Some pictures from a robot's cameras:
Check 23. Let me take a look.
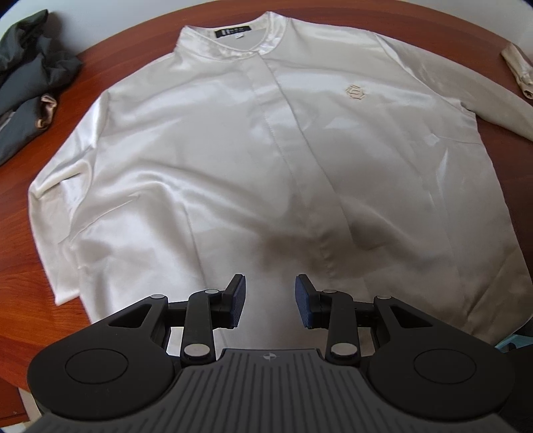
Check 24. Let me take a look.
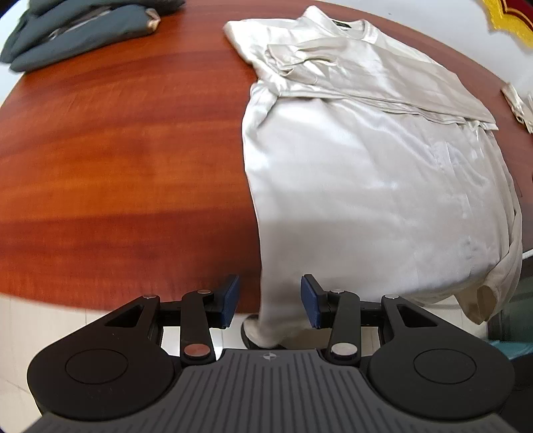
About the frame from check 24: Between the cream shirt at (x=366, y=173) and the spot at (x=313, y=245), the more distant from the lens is the cream shirt at (x=366, y=173).
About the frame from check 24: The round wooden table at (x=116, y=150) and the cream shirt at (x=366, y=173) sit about 10.5 in from each other.
